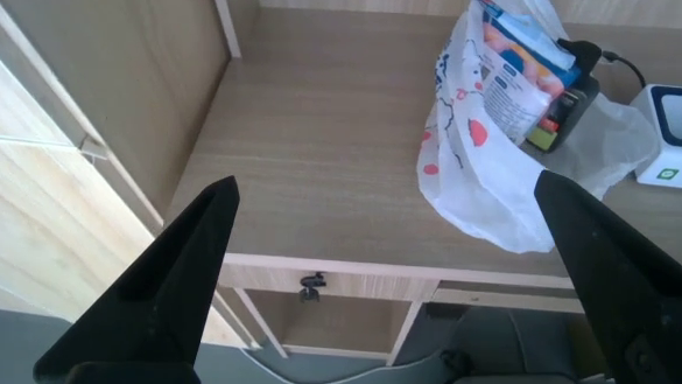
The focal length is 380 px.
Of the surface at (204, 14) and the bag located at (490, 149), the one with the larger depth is the surface at (204, 14).
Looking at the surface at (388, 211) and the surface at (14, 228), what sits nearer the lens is the surface at (388, 211).
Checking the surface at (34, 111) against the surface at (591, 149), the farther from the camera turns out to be the surface at (591, 149).
